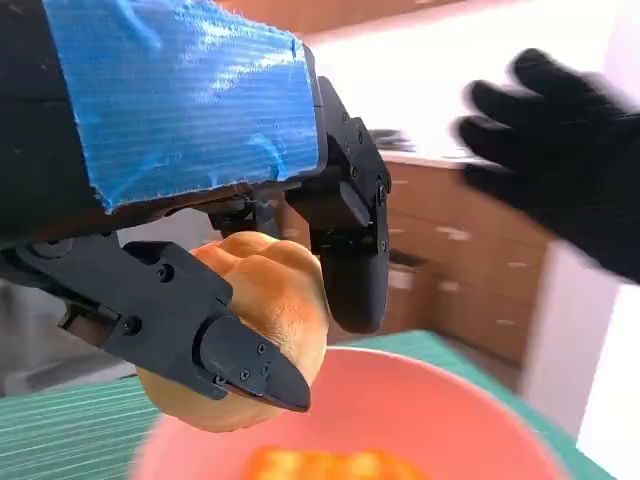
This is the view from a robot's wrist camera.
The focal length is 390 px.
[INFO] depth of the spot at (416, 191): 212.1 cm
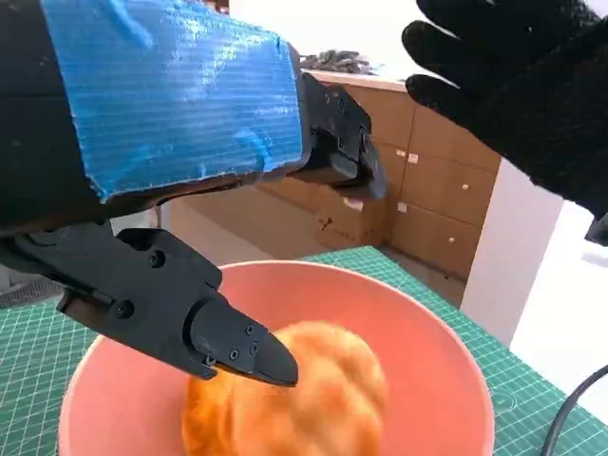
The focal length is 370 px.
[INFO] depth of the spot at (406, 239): 206.6 cm
